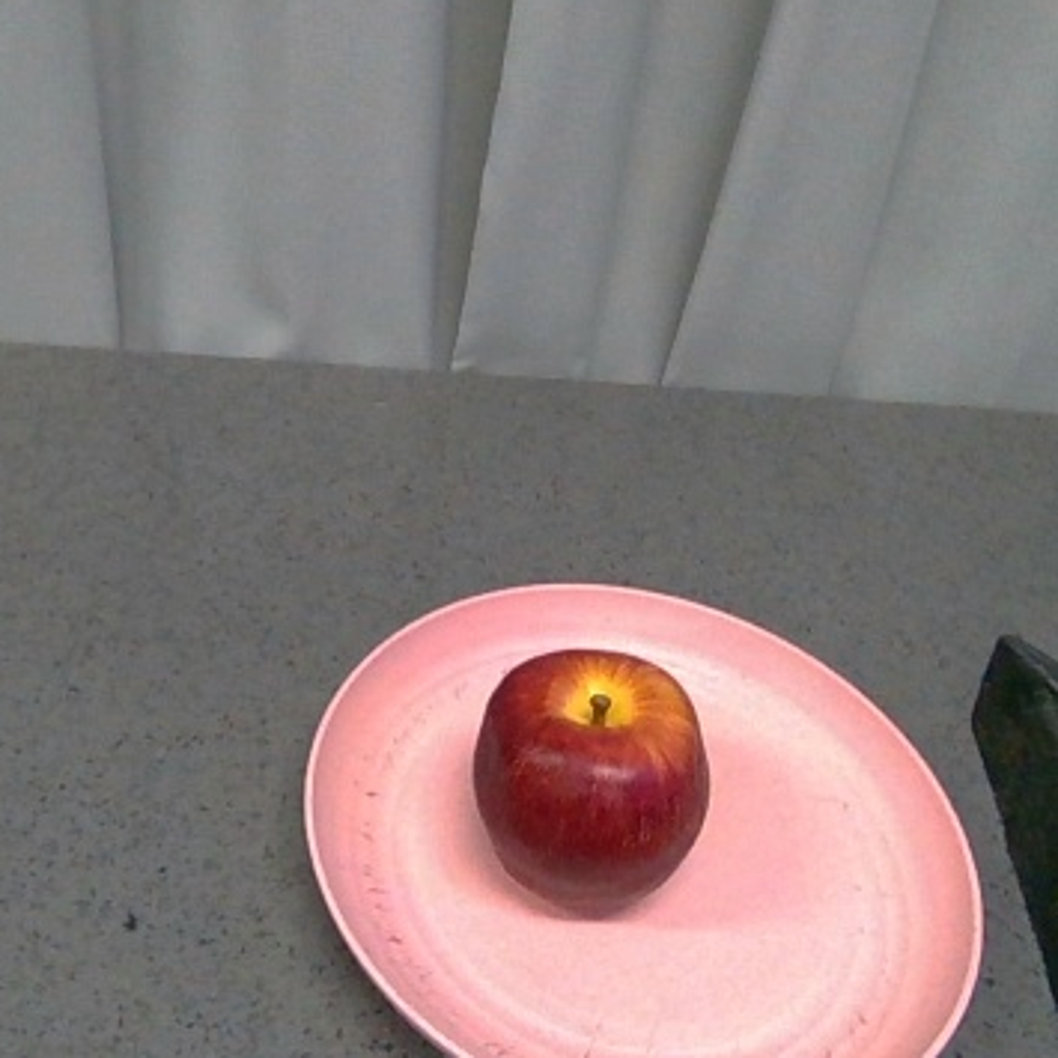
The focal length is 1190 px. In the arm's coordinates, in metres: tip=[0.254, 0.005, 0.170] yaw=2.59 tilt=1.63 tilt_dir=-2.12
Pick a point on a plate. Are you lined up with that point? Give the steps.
Plate: at (788, 984)
Spot straight below the gripper: below the picture
Error right in the picture ≈ 0.134 m
Error up in the picture ≈ 0.179 m
Picture right, in the arm's axes = (cos(yaw), sin(yaw)) = (cos(2.59), sin(2.59)) = (-0.852, 0.524)
Picture up, in the arm's axes = (-sin(yaw), cos(yaw)) = (-0.524, -0.852)
Move = error right · picture right + error up · picture up = 0.134 · (-0.852, 0.524) + 0.179 · (-0.524, -0.852) = (-0.208, -0.082) m
Goal = tip + move = (0.254, 0.005) + (-0.208, -0.082) = (0.046, -0.077) m
Length of the move = √((-0.208)² + (-0.082)²) = 0.224 m
Lined up (within 0.02 m)? 0.224 ≥ 0.02, so no
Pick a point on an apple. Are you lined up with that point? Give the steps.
Apple: at (588, 752)
Spot straight below the gripper: below the picture
Error right in the picture ≈ 0.065 m
Error up in the picture ≈ 0.201 m
Picture right, in the arm's axes = (cos(yaw), sin(yaw)) = (cos(2.59), sin(2.59)) = (-0.852, 0.524)
Picture up, in the arm's axes = (-sin(yaw), cos(yaw)) = (-0.524, -0.852)
Move = error right · picture right + error up · picture up = 0.065 · (-0.852, 0.524) + 0.201 · (-0.524, -0.852) = (-0.161, -0.137) m
Goal = tip + move = (0.254, 0.005) + (-0.161, -0.137) = (0.093, -0.132) m
Length of the move = √((-0.161)² + (-0.137)²) = 0.211 m
Lined up (within 0.02 m)? 0.211 ≥ 0.02, so no
